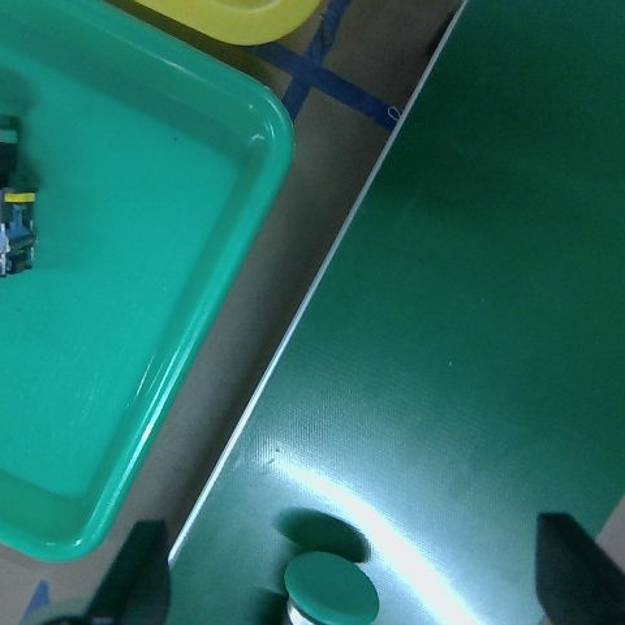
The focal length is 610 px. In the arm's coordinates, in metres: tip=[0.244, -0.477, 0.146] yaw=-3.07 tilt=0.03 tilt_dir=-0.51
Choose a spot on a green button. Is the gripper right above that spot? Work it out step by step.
Green button: at (331, 591)
Going straight down, the gripper lands at: (338, 438)
Offset right in the image ~ -0.004 m
Offset up in the image ~ -0.056 m
Image right, in the arm's axes = (cos(yaw), sin(yaw)) = (cos(-3.07), sin(-3.07)) = (-0.997, -0.072)
Image up, in the arm's axes = (-sin(yaw), cos(yaw)) = (0.072, -0.997)
Move = offset right * image right + offset up * image up = -0.004 * (-0.997, -0.072) + (-0.056) * (0.072, -0.997) = (0.000, 0.056) m
Goal = tip + move = (0.244, -0.477) + (0.000, 0.056) = (0.244, -0.421) m
Length of the move = sqrt(0.000**2 + 0.056**2) = 0.056 m
Lined up (within 0.02 m)? 0.056 >= 0.02, so no
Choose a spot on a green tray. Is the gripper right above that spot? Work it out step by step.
Green tray: at (33, 380)
Going straight down, the gripper lands at: (338, 438)
Offset right in the image ~ -0.153 m
Offset up in the image ~ 0.012 m
Image right, in the arm's axes = (cos(yaw), sin(yaw)) = (cos(-3.07), sin(-3.07)) = (-0.997, -0.072)
Image up, in the arm's axes = (-sin(yaw), cos(yaw)) = (0.072, -0.997)
Move = offset right * image right + offset up * image up = -0.153 * (-0.997, -0.072) + 0.012 * (0.072, -0.997) = (0.153, -0.001) m
Goal = tip + move = (0.244, -0.477) + (0.153, -0.001) = (0.397, -0.478) m
Length of the move = sqrt(0.153**2 + (-0.001)**2) = 0.153 m
Lined up (within 0.02 m)? 0.153 >= 0.02, so no
